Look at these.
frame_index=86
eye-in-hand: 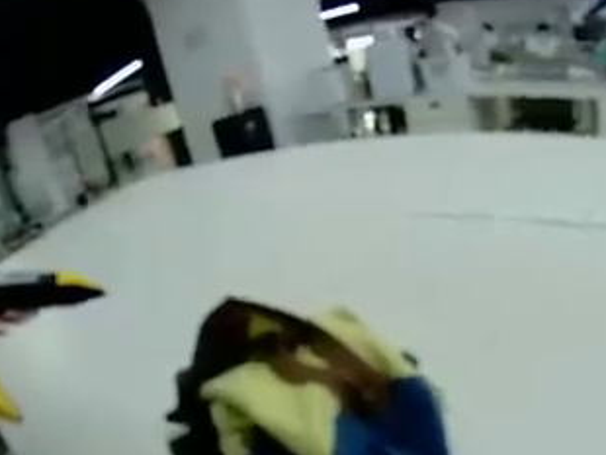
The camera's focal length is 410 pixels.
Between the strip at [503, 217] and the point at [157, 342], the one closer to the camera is the point at [157, 342].
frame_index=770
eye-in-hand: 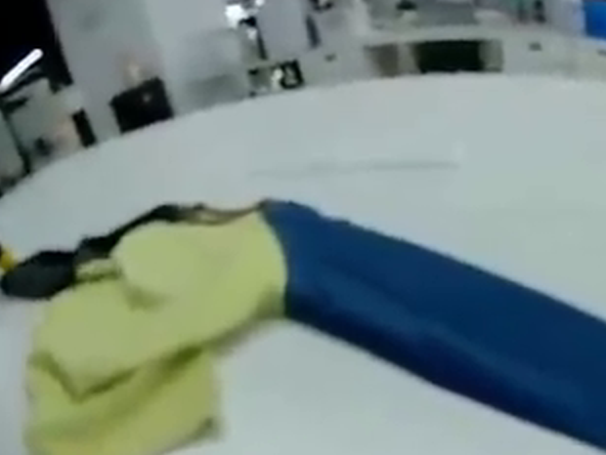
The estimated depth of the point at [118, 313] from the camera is 14.0 in.
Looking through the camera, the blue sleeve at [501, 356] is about 8.6 in away.
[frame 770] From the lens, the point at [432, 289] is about 11.4 in away.
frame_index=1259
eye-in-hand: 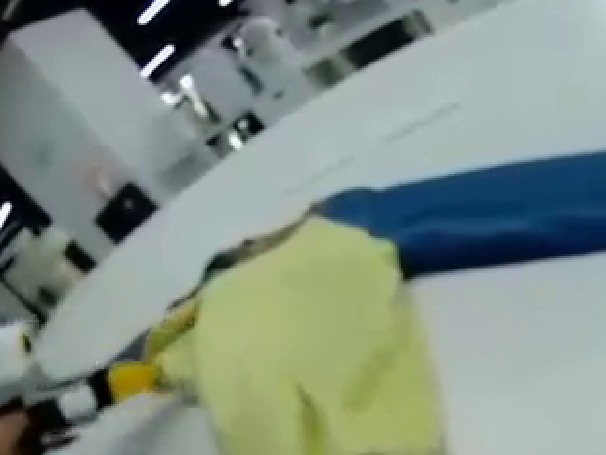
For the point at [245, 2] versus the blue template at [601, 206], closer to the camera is the blue template at [601, 206].
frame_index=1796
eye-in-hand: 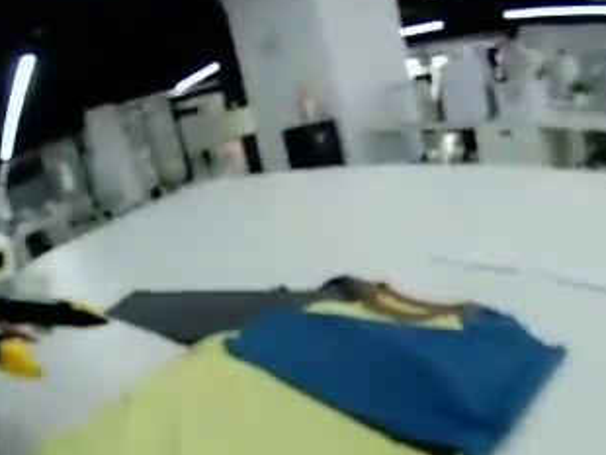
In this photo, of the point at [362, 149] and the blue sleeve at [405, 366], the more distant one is the point at [362, 149].
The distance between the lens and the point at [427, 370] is 11.7 in.
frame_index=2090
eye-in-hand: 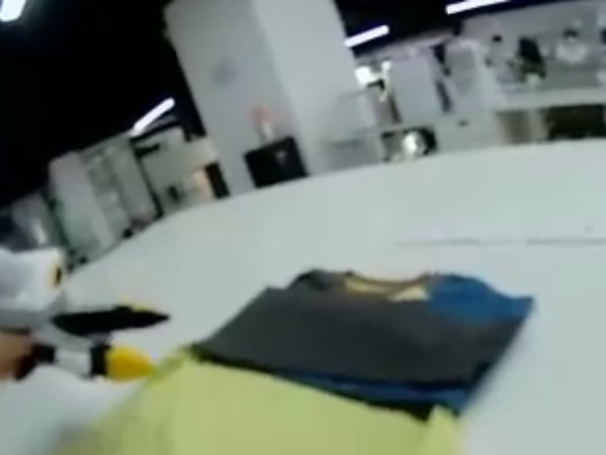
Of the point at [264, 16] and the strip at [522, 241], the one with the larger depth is the point at [264, 16].
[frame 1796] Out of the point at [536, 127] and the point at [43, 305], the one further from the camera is the point at [536, 127].
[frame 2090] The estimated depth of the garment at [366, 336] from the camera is 13.3 in.
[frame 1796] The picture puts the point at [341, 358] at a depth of 13.6 in.
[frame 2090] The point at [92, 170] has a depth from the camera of 208.2 in.
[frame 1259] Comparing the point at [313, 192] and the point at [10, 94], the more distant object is the point at [10, 94].
